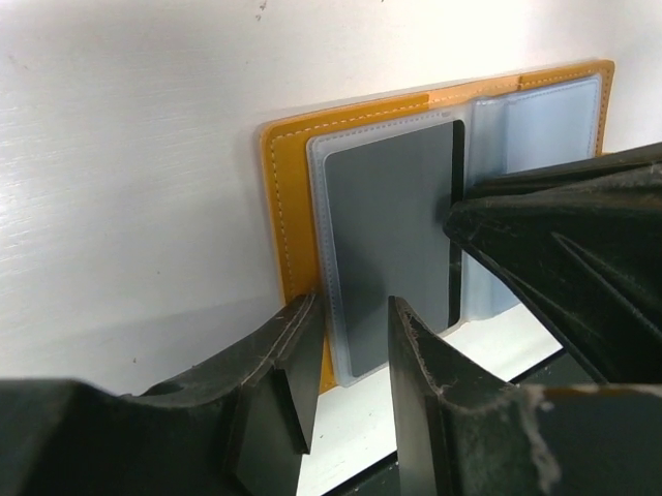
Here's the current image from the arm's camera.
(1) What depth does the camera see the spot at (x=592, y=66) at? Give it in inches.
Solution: 6.9 in.
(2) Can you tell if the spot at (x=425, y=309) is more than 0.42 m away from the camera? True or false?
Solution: False.
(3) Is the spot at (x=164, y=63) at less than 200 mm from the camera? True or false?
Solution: True.
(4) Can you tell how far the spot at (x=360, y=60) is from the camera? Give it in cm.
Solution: 13.0 cm.
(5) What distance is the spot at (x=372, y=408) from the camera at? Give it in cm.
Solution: 19.5 cm.
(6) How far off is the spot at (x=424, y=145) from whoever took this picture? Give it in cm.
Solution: 14.8 cm.
